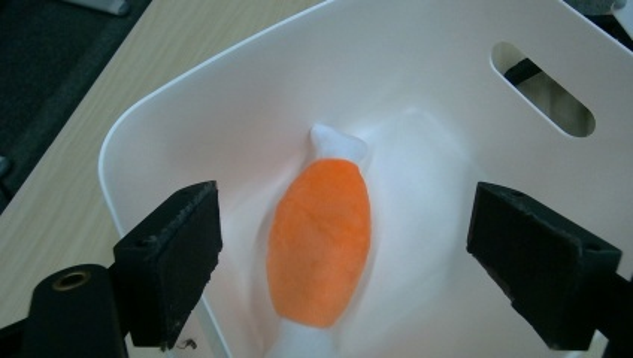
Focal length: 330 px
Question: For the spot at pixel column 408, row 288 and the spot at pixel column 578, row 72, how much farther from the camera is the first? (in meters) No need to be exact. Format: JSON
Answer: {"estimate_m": 0.08}

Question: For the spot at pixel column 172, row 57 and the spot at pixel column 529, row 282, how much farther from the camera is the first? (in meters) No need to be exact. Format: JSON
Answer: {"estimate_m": 0.28}

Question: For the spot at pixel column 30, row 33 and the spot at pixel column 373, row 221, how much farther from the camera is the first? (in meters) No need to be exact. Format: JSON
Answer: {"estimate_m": 0.92}

